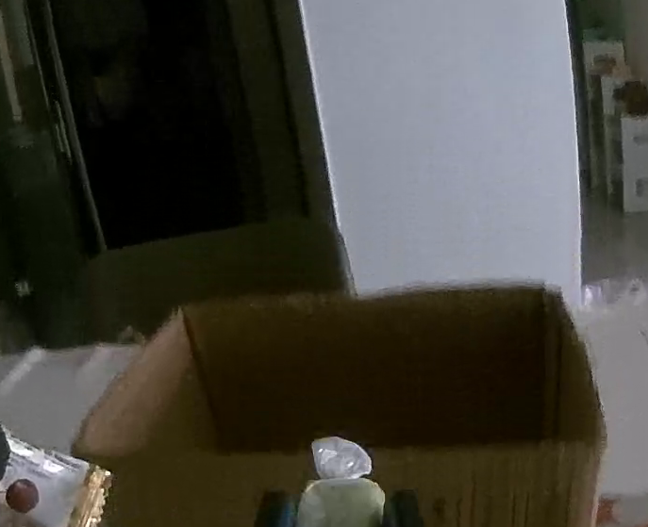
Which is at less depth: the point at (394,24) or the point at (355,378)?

Comparing the point at (394,24) and the point at (355,378), the smaller distance from the camera belongs to the point at (355,378).

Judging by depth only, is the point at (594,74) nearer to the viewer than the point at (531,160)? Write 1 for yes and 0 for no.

0

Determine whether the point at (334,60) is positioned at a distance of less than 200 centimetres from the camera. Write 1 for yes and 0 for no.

1

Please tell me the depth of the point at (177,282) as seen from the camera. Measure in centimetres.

In camera coordinates, the point at (177,282) has a depth of 73 centimetres.

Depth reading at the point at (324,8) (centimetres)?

The point at (324,8) sits 124 centimetres from the camera.

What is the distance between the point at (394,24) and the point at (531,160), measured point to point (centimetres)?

The 3D distance between the point at (394,24) and the point at (531,160) comes to 44 centimetres.

